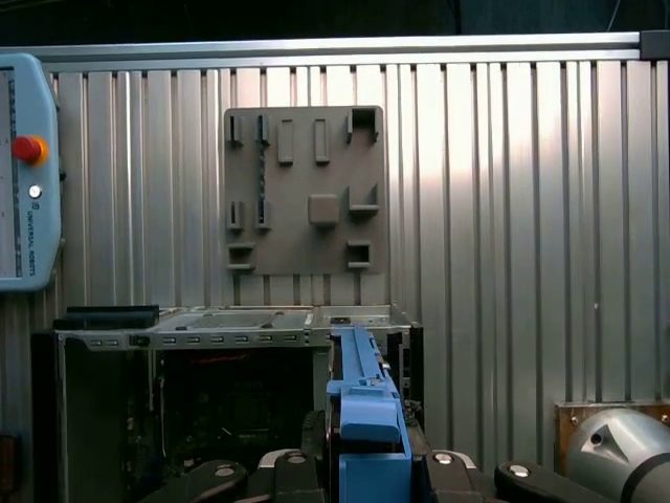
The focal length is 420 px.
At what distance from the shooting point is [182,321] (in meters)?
0.434

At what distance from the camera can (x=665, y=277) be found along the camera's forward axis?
54.1cm

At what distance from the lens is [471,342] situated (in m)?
0.544

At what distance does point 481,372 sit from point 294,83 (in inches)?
17.82

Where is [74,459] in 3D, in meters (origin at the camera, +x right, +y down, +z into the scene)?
(-0.251, 0.196, 0.395)

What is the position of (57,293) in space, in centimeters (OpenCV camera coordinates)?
(-36.9, 5.0, 54.5)

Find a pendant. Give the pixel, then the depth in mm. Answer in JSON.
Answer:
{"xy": [25, 177], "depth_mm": 502}

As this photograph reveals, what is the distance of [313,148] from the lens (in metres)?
0.531

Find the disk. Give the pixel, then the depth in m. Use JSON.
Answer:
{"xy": [360, 398], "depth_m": 0.134}

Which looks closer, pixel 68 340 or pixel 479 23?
pixel 68 340

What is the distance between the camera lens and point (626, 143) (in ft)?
1.769

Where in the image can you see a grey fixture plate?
[305,189]

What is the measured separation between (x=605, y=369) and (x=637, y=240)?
0.175 meters

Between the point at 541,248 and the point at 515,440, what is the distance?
256 mm

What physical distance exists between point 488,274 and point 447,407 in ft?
0.601

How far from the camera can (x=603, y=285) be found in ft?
1.778

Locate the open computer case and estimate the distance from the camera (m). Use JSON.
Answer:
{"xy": [208, 325], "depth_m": 0.402}

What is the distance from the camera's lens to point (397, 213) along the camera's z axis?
543 mm

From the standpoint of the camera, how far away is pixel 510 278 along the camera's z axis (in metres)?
0.542

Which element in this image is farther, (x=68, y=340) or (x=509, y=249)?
(x=509, y=249)

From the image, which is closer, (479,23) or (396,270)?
(396,270)
